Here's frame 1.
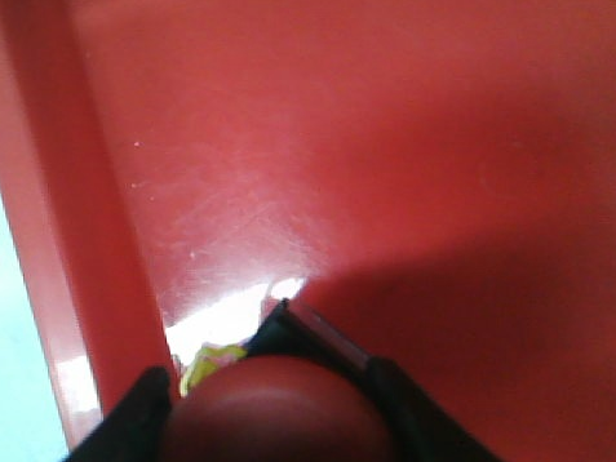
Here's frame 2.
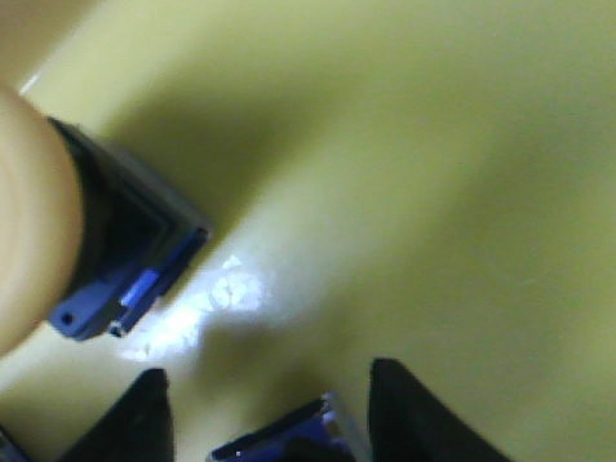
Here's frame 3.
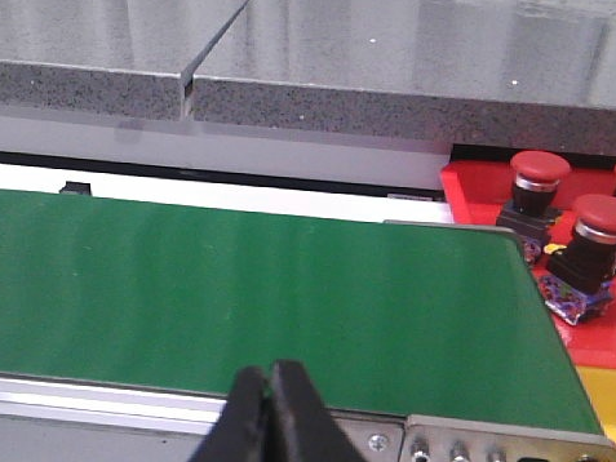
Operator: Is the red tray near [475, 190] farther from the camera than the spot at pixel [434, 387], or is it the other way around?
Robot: The red tray near [475, 190]
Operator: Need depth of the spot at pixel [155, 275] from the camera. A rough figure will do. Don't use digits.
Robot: Thirty-one centimetres
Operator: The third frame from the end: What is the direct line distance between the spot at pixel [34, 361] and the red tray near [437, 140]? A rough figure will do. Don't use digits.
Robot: Fourteen centimetres
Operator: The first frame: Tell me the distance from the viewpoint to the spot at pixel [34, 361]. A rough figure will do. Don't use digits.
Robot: Twenty centimetres
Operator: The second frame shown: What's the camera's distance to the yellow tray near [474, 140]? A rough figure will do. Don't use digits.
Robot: Fifteen centimetres
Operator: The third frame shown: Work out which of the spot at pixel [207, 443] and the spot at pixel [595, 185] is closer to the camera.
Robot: The spot at pixel [207, 443]
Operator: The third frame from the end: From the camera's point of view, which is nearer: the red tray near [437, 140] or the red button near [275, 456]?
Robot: The red button
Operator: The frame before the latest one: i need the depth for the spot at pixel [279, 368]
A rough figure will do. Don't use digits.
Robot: Fifteen centimetres
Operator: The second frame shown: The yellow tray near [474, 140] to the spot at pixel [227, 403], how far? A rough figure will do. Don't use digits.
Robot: Eight centimetres
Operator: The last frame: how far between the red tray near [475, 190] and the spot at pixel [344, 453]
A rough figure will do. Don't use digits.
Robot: Fifty centimetres
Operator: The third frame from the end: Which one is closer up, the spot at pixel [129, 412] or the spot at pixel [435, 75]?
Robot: The spot at pixel [129, 412]
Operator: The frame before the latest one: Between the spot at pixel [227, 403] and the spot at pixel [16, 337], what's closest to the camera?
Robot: The spot at pixel [16, 337]
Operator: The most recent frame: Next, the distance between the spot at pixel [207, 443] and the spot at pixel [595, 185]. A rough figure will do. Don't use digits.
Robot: Fifty-two centimetres
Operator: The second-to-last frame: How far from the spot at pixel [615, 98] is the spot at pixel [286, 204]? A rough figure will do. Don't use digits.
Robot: Seven centimetres
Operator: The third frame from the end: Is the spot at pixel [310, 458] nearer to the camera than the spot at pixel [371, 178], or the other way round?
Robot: The spot at pixel [310, 458]
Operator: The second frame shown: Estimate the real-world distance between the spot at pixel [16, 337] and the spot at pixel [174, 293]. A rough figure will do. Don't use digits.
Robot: Eight centimetres
